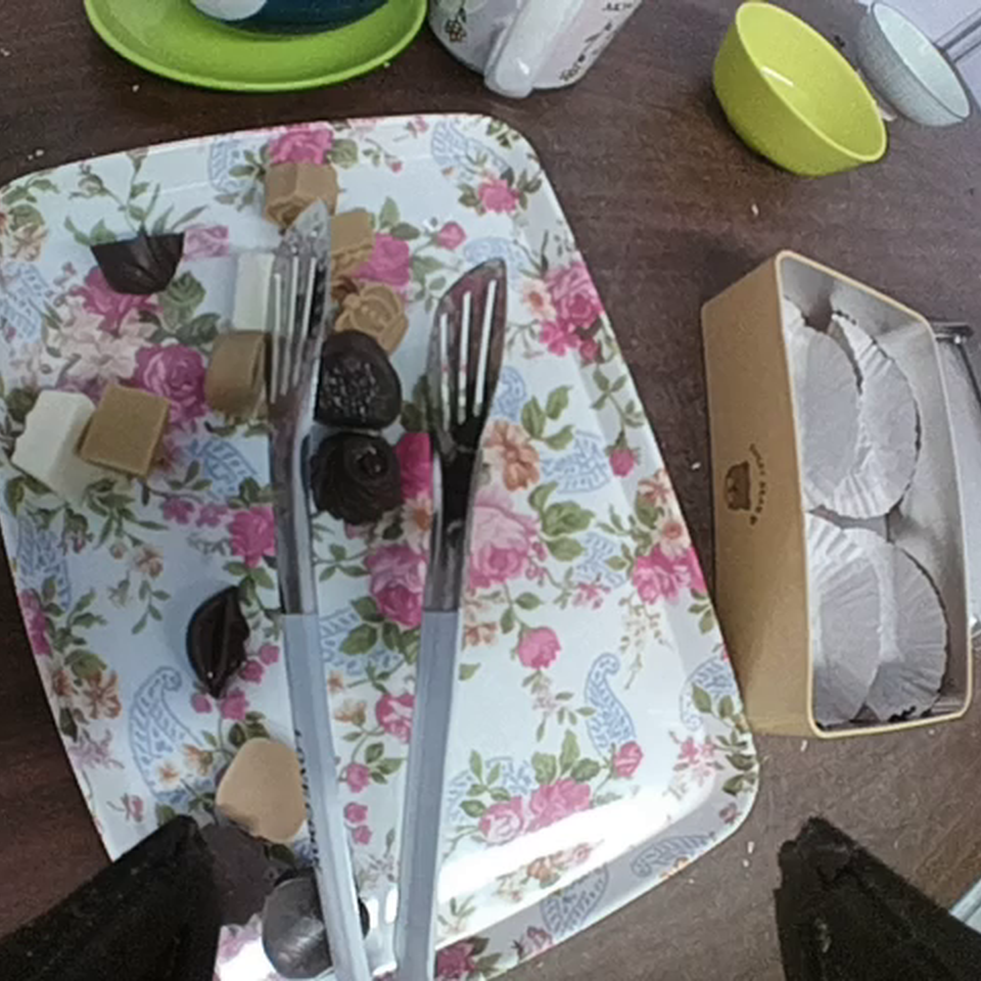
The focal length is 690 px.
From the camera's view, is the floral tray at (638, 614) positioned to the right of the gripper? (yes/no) Yes
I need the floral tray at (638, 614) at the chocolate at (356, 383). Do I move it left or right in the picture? Left
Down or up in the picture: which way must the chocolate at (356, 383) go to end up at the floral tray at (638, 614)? Down
